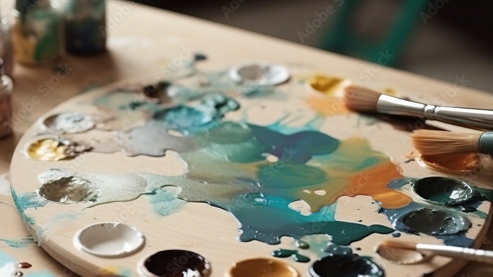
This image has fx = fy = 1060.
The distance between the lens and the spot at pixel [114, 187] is 0.741 m.
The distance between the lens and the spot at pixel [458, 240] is 0.689 m.
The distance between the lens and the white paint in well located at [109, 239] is 0.700 m.
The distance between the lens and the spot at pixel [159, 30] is 1.045 m.
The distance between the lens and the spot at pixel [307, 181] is 0.754 m.
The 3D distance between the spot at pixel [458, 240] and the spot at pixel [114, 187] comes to 0.234 m.
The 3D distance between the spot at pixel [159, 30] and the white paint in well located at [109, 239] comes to 0.396 m.
